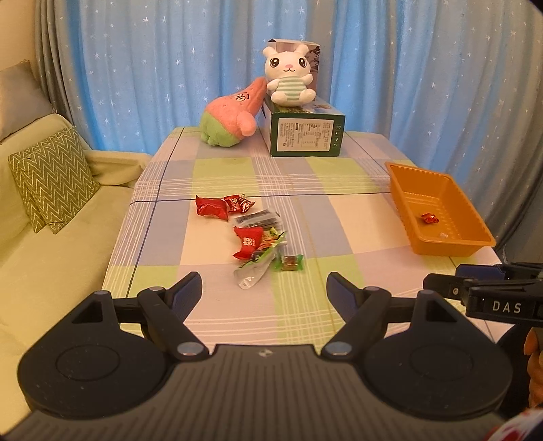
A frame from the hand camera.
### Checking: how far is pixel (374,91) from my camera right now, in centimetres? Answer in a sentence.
That's 84.0 cm.

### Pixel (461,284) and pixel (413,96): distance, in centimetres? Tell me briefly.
About 98.8 cm, straight-line.

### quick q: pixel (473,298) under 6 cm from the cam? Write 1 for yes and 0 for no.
0

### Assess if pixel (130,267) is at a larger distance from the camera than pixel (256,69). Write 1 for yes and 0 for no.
0

